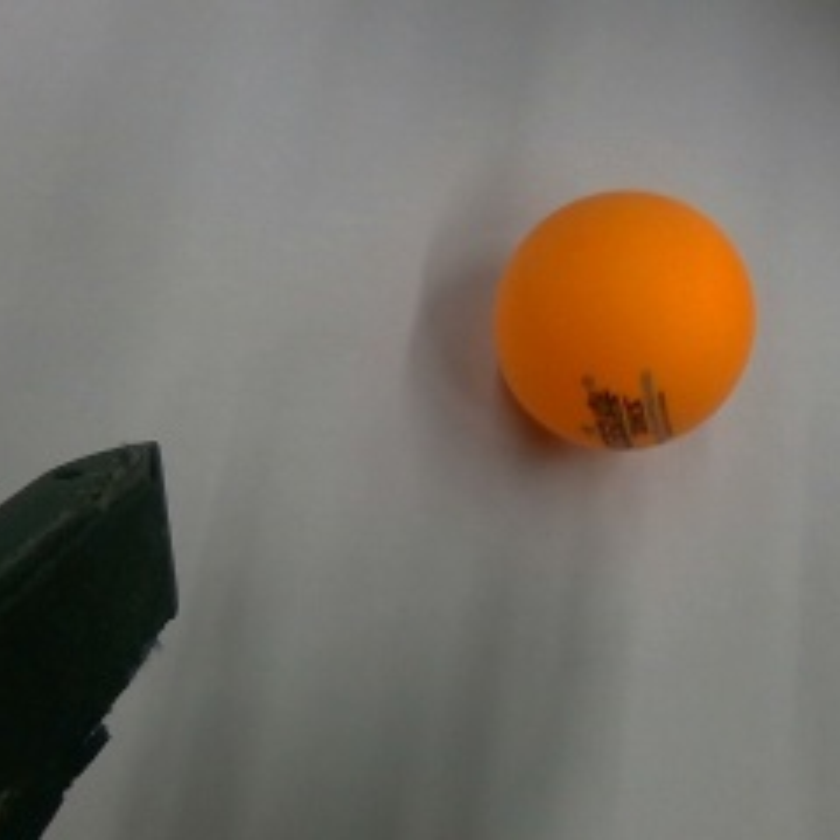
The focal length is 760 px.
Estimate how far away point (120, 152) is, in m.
0.128
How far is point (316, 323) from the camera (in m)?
0.130
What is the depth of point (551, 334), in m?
0.106
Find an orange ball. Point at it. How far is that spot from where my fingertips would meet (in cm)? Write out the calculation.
Where the fingertips would meet: pixel (540, 470), depth: about 11.4 cm
Orange ball: pixel (621, 295), depth: about 10.2 cm
Forward = object depth - fingertip depth = 10.2 - 11.4 = -1.2 cm
Right of the fingertips: about 1.0 cm
Down from the fingertips: about -2.4 cm
Total distance = sqrt(forward^2 + right^2 + down^2) = sqrt((-1.2)^2 + 1.0^2 + (-2.4)^2) = 2.9 cm
